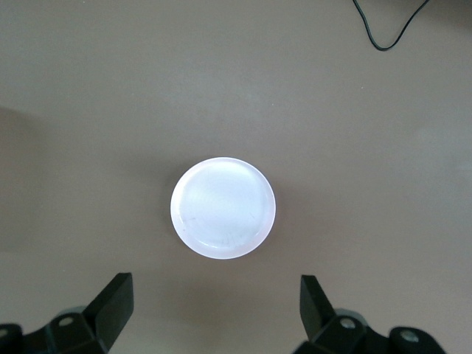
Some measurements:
Still short of the pink plate at pixel (222, 206) after the jaws advance 700 millimeters straight ahead? Reply YES or NO.
NO

